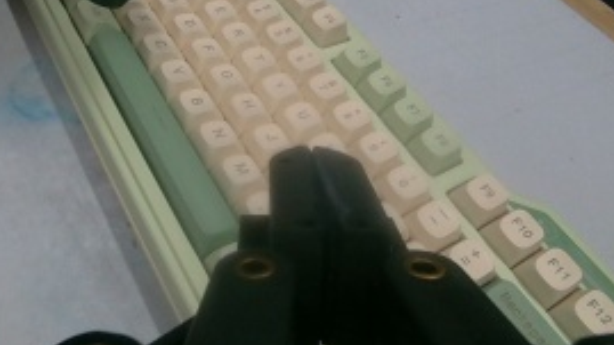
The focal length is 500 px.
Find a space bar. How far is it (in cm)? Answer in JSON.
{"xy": [202, 211], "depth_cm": 17.7}
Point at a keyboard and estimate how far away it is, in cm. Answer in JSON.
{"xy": [220, 74], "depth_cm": 21.8}
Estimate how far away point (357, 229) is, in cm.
8.1
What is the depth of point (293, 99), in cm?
21.7
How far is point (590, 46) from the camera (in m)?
0.368
